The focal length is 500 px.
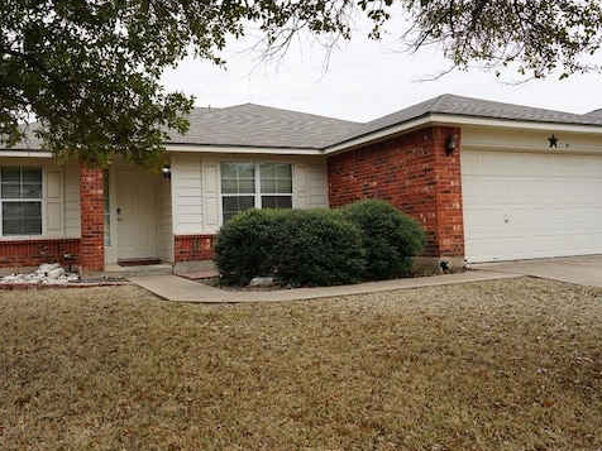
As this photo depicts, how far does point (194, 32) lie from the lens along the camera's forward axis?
218 inches

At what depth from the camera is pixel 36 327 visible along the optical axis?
224 inches

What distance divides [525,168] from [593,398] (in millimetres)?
8057

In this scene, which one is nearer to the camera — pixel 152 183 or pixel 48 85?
pixel 48 85

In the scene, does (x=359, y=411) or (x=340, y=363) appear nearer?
(x=359, y=411)

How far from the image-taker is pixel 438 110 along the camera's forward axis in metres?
9.48

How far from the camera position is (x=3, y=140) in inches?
242

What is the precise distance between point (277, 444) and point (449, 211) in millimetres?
7399

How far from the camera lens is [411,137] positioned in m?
10.00

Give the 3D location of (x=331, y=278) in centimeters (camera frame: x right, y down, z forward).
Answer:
(50, 87, 820)

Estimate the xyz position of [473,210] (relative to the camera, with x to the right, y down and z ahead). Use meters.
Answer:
(3.42, -0.31, 10.08)

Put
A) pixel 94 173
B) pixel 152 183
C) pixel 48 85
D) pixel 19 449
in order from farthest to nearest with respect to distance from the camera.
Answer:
1. pixel 152 183
2. pixel 94 173
3. pixel 48 85
4. pixel 19 449

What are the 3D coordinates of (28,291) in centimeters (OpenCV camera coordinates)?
(-480, 116, 848)

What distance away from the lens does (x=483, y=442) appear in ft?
9.49

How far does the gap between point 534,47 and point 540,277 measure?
4017 millimetres

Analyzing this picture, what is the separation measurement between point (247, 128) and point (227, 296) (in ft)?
22.7

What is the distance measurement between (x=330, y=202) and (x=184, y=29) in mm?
7656

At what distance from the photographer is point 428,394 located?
3.57 m

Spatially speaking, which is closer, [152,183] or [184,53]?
[184,53]

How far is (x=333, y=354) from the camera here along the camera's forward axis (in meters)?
4.48

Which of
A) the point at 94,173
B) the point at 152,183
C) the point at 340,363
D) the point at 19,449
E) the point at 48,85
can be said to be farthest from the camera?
the point at 152,183

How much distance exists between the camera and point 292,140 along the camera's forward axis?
12.6 m

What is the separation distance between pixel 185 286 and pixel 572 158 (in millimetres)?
8817
